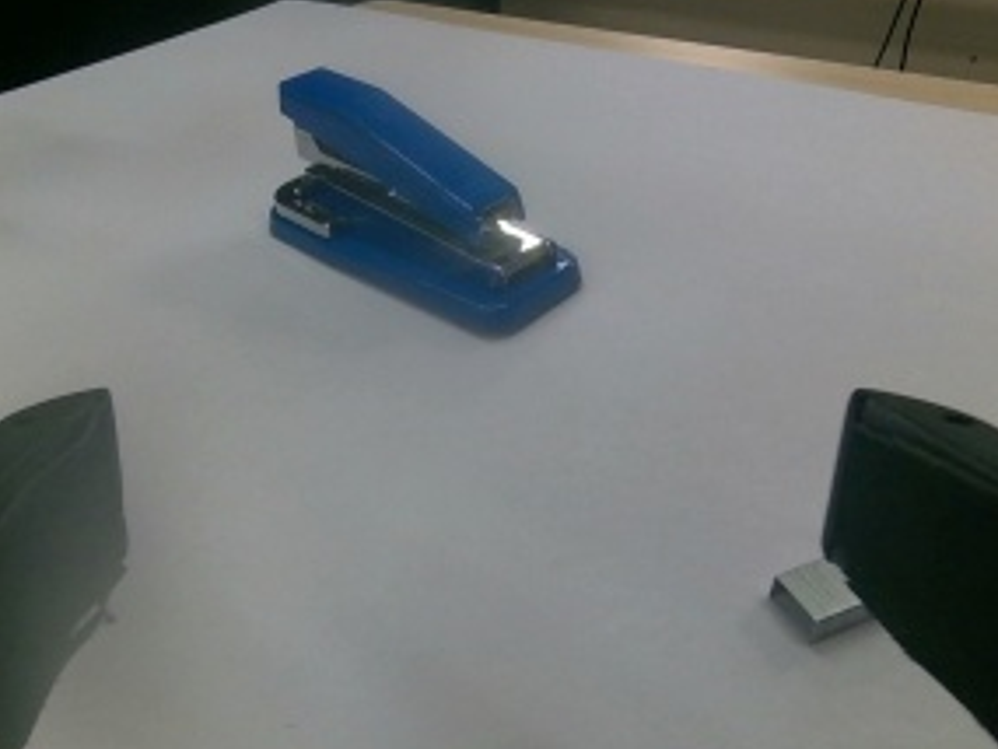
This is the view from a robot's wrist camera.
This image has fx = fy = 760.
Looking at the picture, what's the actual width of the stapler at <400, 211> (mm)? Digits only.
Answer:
56
